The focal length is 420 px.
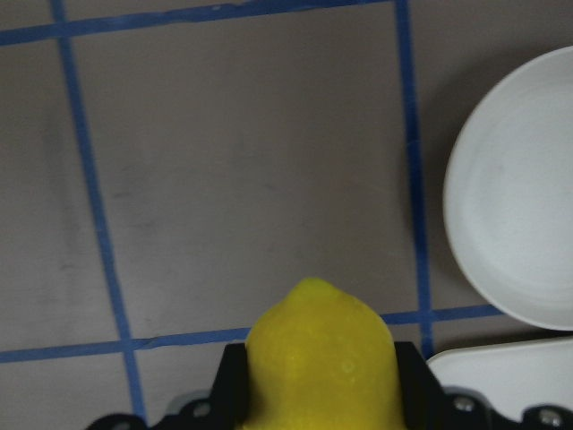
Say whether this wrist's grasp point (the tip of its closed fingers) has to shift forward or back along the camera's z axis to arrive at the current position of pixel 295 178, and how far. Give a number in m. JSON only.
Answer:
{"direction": "forward", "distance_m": 0.146}

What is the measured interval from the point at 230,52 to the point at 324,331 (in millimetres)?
222

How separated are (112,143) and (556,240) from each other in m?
0.34

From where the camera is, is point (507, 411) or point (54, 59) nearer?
point (54, 59)

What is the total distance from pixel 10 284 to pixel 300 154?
0.24 m

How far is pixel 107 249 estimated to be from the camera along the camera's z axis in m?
0.32

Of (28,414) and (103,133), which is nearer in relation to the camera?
(103,133)

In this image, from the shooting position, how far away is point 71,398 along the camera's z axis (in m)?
0.34

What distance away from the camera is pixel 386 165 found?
304mm

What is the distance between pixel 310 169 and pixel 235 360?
7.33 inches

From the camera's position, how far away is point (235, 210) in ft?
1.02

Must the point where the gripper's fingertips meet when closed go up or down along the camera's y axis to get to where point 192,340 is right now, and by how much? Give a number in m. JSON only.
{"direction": "down", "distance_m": 0.042}

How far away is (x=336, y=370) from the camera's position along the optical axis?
0.13 meters

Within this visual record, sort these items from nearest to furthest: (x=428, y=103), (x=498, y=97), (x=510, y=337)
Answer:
(x=498, y=97)
(x=428, y=103)
(x=510, y=337)

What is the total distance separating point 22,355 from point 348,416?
312 millimetres

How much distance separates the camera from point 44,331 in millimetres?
328

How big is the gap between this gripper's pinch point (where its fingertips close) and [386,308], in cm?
17.8

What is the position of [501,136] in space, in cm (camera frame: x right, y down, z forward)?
(15.2, -5.6, 29.5)

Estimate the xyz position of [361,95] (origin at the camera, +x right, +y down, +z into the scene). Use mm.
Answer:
(52, -85, 296)

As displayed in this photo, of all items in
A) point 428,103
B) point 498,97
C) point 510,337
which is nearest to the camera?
point 498,97

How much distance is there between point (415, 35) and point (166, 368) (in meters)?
0.31

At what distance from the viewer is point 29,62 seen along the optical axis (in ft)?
0.96

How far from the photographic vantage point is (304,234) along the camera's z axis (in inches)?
12.37

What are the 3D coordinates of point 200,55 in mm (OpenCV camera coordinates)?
(-62, -112, 291)

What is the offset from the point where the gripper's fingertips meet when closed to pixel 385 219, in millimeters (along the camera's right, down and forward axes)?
(61, -55, 152)

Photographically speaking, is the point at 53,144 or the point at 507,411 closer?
the point at 53,144

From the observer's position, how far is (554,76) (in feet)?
0.93
